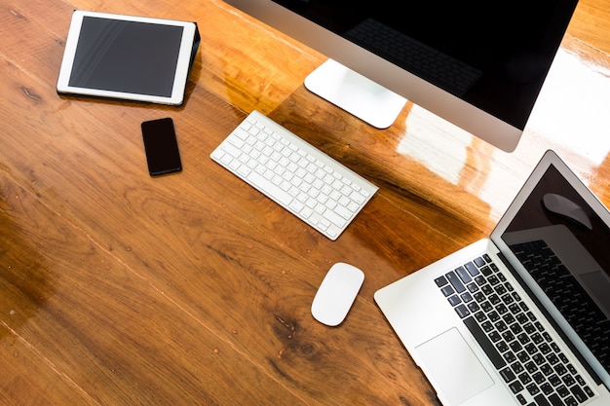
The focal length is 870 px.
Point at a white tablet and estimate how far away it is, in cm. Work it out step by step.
Pixel: (128, 57)
Edge pixels: (63, 56), (193, 58)
Size in the image = √((193 - 63)² + (58 - 56)²) = 130 px
Real size ≈ 24.8 cm
Depth = focal length × real size / size in the image = 870 × 24.8 / 130 = 166.0 cm
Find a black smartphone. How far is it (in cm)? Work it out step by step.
Pixel: (161, 147)
Edge pixels: (156, 120), (166, 172)
Size in the image = √((166 - 156)² + (172 - 120)²) = 53 px
Real size ≈ 9.9 cm
Depth = focal length × real size / size in the image = 870 × 9.9 / 53 = 162.5 cm
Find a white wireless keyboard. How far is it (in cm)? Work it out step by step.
Pixel: (294, 173)
Edge pixels: (230, 134), (357, 212)
Size in the image = √((357 - 230)² + (212 - 134)²) = 149 px
Real size ≈ 26.8 cm
Depth = focal length × real size / size in the image = 870 × 26.8 / 149 = 156.5 cm
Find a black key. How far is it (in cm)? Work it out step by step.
Pixel: (484, 343)
Edge pixels: (467, 317), (502, 366)
Size in the image = √((502 - 467)² + (366 - 317)²) = 60 px
Real size ≈ 9.7 cm
Depth = focal length × real size / size in the image = 870 × 9.7 / 60 = 140.7 cm
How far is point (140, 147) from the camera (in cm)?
162.2
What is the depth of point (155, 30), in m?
1.706
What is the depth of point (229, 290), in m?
1.487
